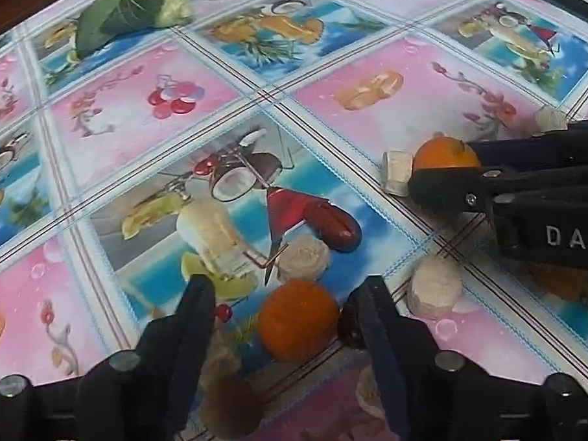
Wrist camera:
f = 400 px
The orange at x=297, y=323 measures 1.2 inches across.
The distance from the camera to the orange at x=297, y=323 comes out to 5.3 inches.
